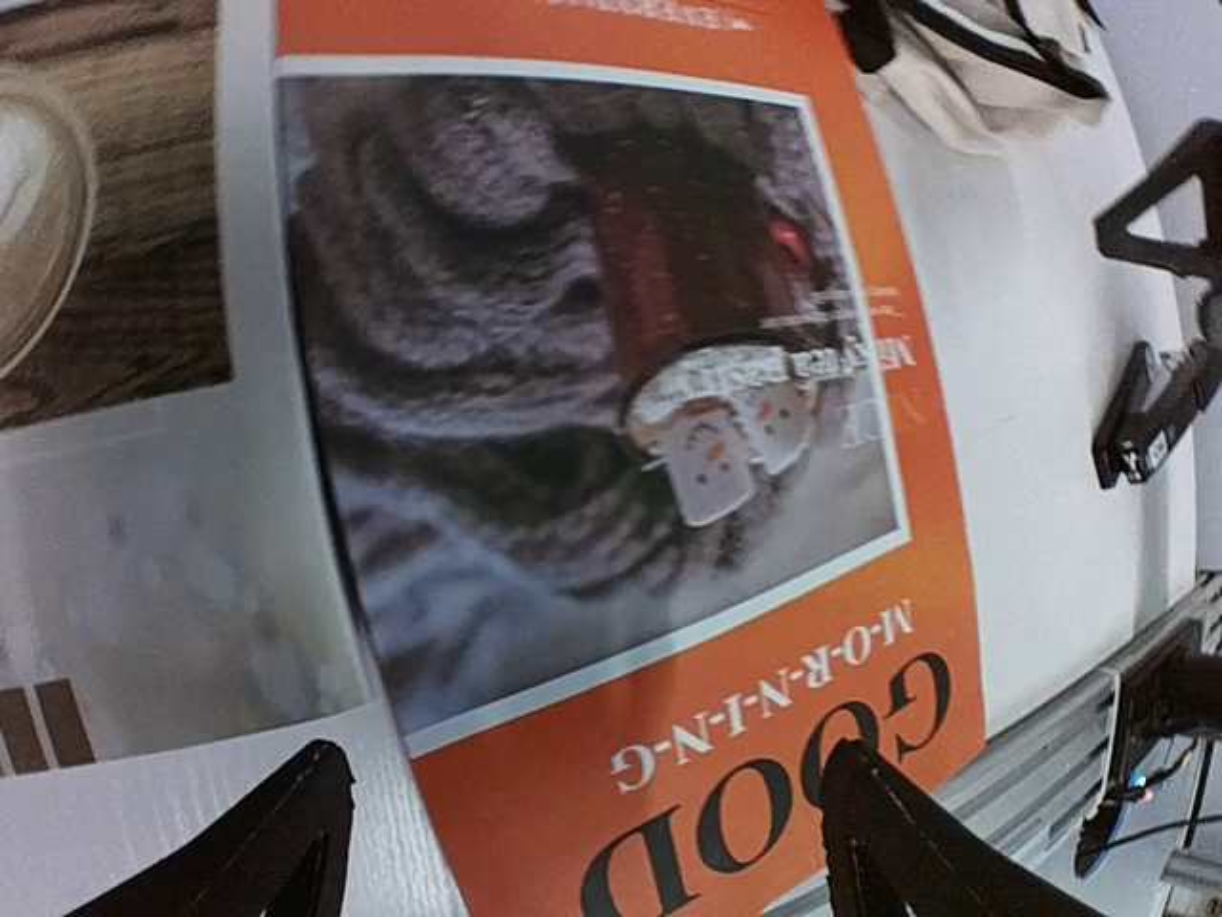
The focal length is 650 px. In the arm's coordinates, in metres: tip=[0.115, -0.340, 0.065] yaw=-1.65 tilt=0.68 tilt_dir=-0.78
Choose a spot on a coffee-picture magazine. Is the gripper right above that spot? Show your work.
Coffee-picture magazine: pixel (96, 287)
Where the gripper would land: (531, 721)
Gap right in the image ≈ -0.083 m
Gap up in the image ≈ 0.080 m
Image right, in the arm's axes = (cos(yaw), sin(yaw)) = (cos(-1.65), sin(-1.65)) = (-0.079, -0.997)
Image up, in the arm's axes = (-sin(yaw), cos(yaw)) = (0.997, -0.079)
Move = gap right × image right + gap up × image up = -0.083 × (-0.079, -0.997) + 0.080 × (0.997, -0.079) = (0.086, 0.076) m
Target = tip + move = (0.115, -0.340) + (0.086, 0.076) = (0.201, -0.264) m
Distance to move = √(0.086² + 0.076²) = 0.115 m
Lined up (within 0.02 m)? 0.115 ≥ 0.02, so no
